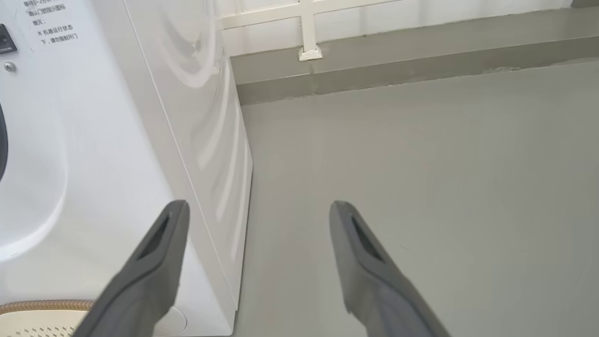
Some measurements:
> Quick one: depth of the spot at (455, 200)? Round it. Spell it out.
Sixty-seven centimetres
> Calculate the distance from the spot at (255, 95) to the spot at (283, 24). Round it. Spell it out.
Twenty-five centimetres
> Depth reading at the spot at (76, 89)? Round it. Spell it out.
Twenty-five centimetres
